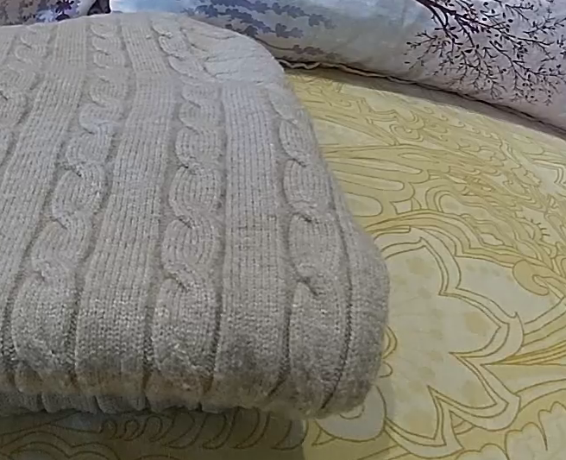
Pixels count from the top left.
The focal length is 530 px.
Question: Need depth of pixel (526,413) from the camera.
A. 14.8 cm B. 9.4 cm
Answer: A

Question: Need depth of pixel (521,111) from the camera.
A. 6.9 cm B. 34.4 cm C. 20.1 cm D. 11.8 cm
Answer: B

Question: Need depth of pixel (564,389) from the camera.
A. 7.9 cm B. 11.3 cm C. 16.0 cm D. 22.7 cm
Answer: C

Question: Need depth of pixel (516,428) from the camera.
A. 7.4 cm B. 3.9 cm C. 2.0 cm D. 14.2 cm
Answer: D

